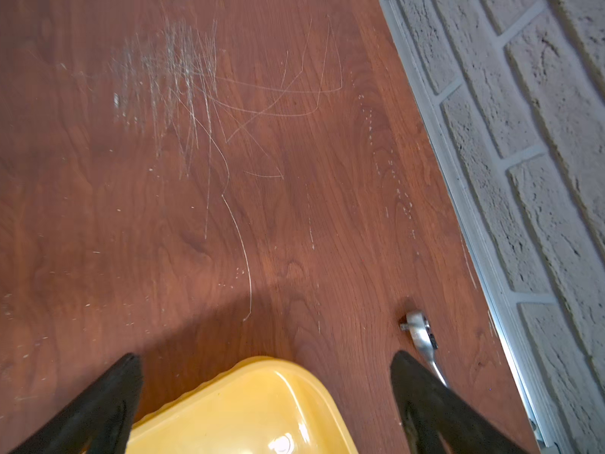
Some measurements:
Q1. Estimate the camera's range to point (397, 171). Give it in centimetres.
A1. It's about 31.3 cm away.

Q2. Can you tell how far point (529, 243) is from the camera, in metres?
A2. It's 0.322 m away.

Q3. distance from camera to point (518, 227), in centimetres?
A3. Its depth is about 32.7 cm.

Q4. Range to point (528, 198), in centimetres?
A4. Looks like 31.6 cm.

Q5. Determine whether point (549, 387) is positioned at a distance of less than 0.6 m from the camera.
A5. yep

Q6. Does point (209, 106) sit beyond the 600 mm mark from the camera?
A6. nope

